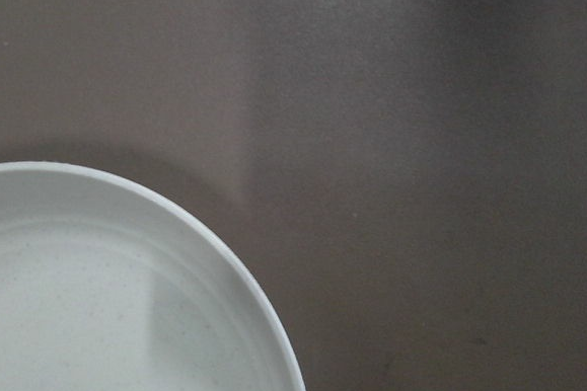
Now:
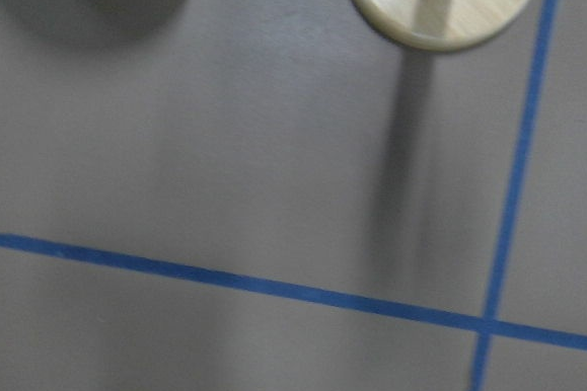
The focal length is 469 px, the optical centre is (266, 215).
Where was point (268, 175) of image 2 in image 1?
out of view
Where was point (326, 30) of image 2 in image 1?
out of view
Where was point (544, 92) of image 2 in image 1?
out of view
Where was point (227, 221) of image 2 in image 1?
out of view
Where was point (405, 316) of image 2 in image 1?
out of view
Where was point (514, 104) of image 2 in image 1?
out of view
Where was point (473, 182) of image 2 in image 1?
out of view
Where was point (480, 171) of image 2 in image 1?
out of view
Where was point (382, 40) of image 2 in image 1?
out of view
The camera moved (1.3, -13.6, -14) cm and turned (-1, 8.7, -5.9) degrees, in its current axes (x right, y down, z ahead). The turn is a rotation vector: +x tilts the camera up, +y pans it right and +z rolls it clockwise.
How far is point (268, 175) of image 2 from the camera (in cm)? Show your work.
Match in image 1: out of view, so can't triangulate
Estimated depth ~ 32.1 cm
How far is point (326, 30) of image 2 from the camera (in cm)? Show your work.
Match in image 1: out of view, so can't triangulate
Estimated depth ~ 32.1 cm
